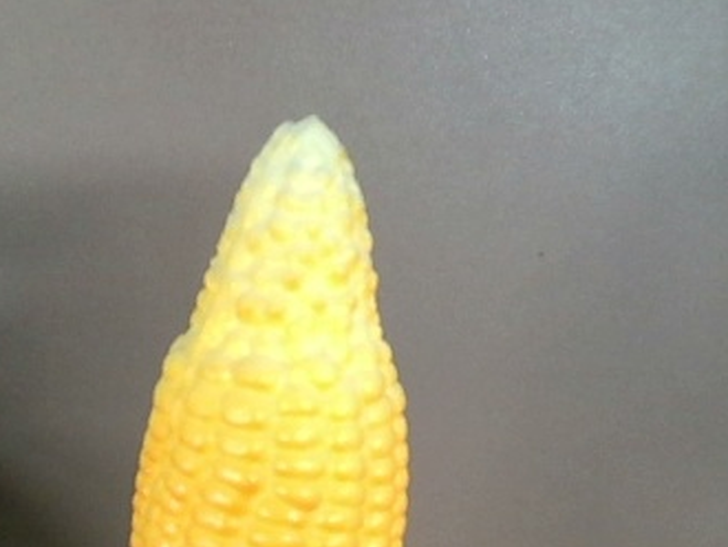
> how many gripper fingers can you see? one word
zero
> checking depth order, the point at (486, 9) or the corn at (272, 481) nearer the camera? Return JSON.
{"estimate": "corn at (272, 481)"}
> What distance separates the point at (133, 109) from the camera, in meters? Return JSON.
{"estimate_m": 0.314}
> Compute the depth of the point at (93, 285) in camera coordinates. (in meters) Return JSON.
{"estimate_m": 0.321}
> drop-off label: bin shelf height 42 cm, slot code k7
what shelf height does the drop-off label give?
42 cm
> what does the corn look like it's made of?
plastic or rubber, like a toy
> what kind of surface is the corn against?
a plain greyish surface
